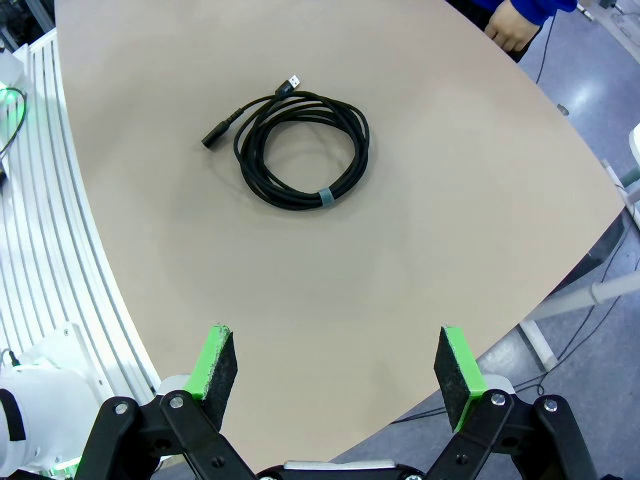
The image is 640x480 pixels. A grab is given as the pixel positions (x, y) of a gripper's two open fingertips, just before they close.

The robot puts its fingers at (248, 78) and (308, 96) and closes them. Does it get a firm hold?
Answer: No

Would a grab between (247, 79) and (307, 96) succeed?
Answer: No

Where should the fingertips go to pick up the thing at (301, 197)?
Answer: [[244, 102], [283, 133]]

